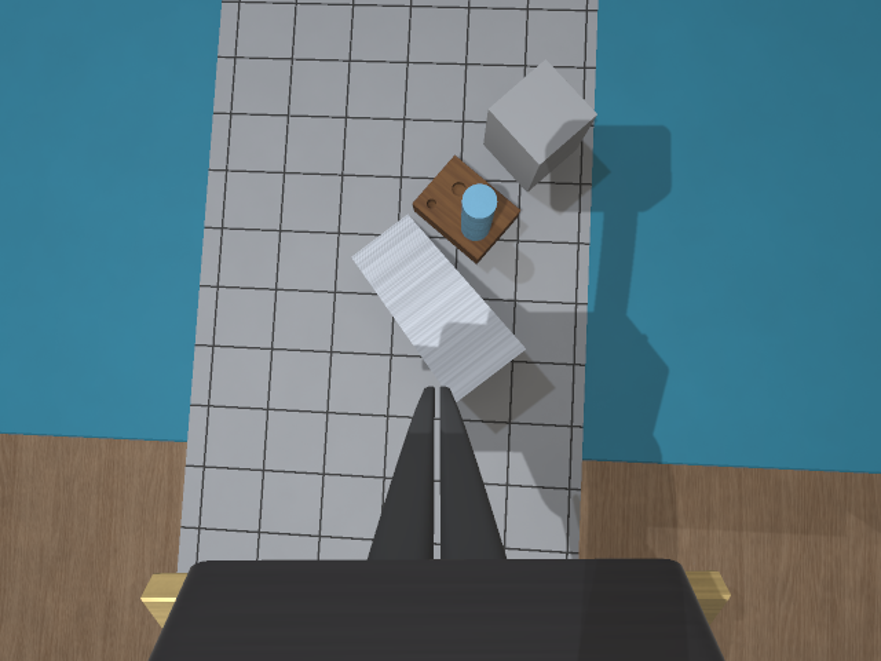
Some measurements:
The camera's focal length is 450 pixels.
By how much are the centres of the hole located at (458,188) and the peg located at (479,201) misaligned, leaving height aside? approximately 1.4 in
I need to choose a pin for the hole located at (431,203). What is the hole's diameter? approximately 0.3 in
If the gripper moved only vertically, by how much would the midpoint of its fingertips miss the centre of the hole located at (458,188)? approximately 5.9 in
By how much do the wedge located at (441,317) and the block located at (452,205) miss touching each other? approximately 0.2 in
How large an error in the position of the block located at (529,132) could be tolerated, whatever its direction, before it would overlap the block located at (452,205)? approximately 0.9 in
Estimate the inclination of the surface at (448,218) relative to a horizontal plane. approximately 0°
